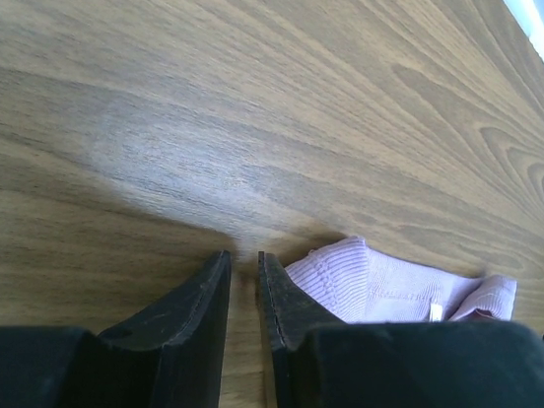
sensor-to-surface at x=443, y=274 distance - 0.260 meters.
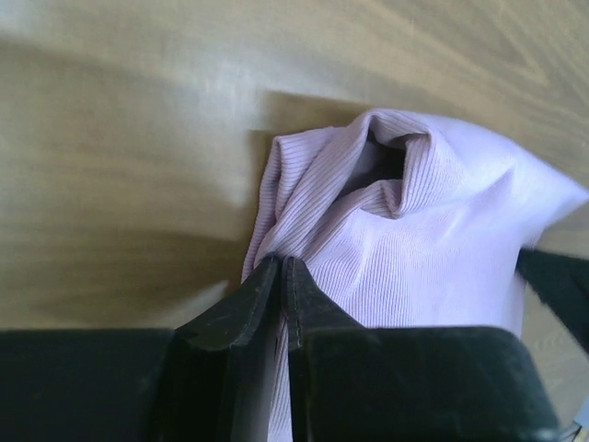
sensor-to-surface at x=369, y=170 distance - 0.157 meters.
